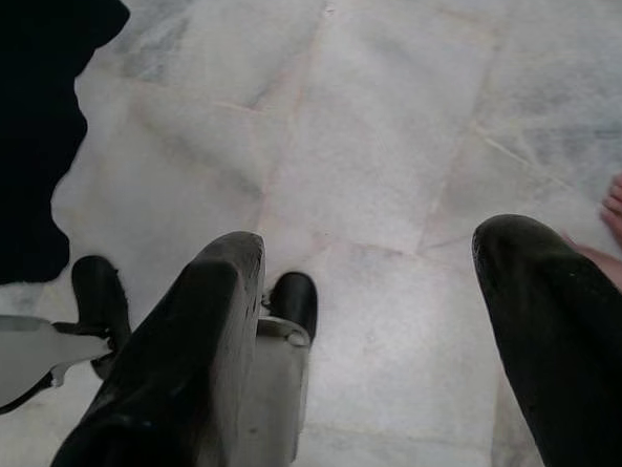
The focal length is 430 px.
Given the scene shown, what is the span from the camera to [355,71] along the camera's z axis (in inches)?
25.51

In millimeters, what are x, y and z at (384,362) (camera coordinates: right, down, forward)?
(111, 194, 641)

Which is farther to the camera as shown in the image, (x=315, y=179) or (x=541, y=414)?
(x=315, y=179)

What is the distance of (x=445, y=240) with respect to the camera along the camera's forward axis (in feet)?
2.132

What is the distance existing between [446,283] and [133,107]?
21.64 inches

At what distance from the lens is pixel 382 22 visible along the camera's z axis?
648mm

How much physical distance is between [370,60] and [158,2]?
0.338m

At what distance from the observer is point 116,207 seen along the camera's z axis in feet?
2.126

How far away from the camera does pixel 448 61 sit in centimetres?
65.0

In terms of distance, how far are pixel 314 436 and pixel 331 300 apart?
0.204 metres

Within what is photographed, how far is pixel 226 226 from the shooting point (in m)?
0.647

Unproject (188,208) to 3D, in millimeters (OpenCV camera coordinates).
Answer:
(-187, -38, 647)

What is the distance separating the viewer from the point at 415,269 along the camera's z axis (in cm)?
64.7

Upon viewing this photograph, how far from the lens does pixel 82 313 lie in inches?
22.00

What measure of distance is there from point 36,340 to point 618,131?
2.726 feet

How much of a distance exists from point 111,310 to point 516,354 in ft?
1.883

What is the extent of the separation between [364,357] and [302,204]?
24.9cm

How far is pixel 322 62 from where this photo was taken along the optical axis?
648 mm

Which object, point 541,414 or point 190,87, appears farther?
point 190,87

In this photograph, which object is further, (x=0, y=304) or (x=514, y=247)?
(x=0, y=304)

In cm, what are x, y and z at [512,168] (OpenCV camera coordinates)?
(31.0, -10.0, 65.4)
